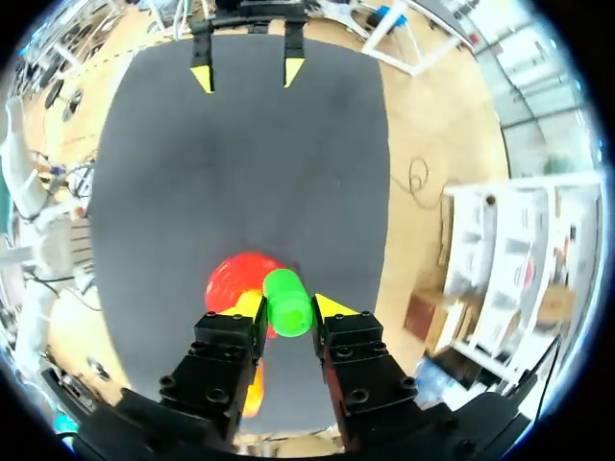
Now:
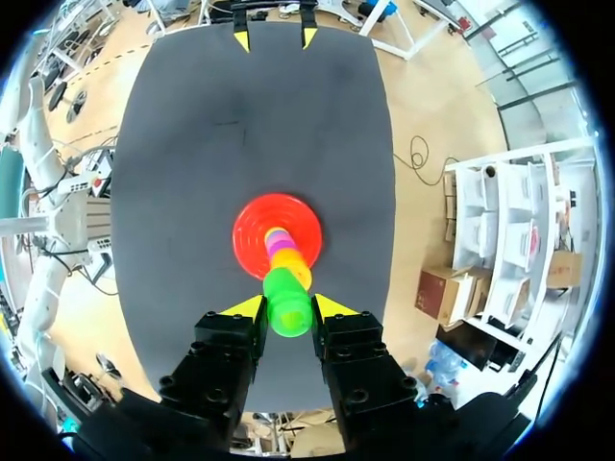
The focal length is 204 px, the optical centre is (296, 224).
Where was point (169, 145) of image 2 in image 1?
[141, 188]
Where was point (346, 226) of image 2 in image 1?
[325, 288]
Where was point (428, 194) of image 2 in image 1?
[423, 218]
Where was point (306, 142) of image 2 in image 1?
[286, 195]
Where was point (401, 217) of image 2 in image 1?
[393, 242]
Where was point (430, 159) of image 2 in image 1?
[429, 182]
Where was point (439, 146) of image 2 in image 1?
[439, 168]
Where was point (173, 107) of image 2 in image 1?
[145, 141]
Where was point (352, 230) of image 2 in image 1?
[331, 292]
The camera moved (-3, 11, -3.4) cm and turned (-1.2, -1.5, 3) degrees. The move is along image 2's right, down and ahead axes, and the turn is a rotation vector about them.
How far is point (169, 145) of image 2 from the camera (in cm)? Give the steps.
Match in image 1: (141, 188)
Lens distortion: too large to triangulate
Depth: about 35.7 cm
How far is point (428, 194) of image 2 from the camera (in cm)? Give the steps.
Match in image 1: (423, 218)
Lens distortion: too large to triangulate
Depth: about 128.8 cm
